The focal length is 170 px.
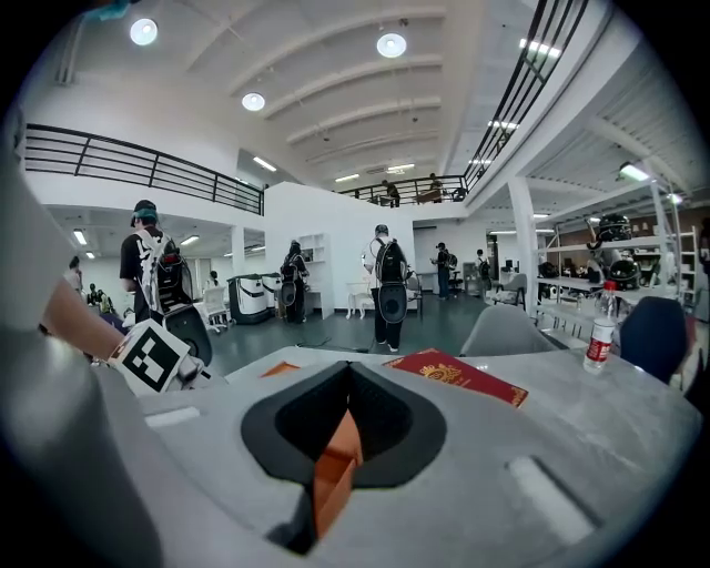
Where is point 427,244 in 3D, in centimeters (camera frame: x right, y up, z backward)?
(249.7, 113.0, -521.1)

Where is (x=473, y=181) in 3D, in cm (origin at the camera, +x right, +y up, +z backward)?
(372.1, 299.9, -406.2)

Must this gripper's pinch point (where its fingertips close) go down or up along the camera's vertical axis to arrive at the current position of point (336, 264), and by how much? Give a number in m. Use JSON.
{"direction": "up", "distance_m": 0.376}

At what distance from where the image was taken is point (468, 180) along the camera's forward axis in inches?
164.48

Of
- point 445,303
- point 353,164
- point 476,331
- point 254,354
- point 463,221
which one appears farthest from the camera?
point 353,164

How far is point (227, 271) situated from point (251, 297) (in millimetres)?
4226

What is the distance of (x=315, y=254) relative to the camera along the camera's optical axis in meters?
3.809

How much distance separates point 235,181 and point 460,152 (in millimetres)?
8031

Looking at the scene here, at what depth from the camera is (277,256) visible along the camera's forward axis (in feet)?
13.983

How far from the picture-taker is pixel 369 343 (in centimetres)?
225.4

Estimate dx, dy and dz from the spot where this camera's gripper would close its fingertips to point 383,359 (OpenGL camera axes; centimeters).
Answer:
(10.2, -19.6, -37.2)

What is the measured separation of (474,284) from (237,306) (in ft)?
21.905

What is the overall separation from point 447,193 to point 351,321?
4733mm

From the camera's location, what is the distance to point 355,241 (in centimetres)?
365.7

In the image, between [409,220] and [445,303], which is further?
[445,303]

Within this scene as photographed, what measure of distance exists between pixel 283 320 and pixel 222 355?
1678mm

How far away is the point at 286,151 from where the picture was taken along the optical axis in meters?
5.423

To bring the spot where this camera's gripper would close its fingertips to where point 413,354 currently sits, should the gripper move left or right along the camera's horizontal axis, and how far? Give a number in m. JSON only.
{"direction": "right", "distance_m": 0.166}

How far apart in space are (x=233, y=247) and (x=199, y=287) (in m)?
3.335

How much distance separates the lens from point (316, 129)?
4.811 metres

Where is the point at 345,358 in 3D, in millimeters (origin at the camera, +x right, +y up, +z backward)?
(-22, -261, -512)

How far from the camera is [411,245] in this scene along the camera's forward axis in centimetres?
341.3

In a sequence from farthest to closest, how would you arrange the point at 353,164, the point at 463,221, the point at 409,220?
1. the point at 353,164
2. the point at 463,221
3. the point at 409,220

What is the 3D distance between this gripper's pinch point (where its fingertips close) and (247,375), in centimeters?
50.1

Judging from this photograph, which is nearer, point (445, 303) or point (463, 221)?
point (445, 303)

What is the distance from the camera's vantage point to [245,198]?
4.055 metres
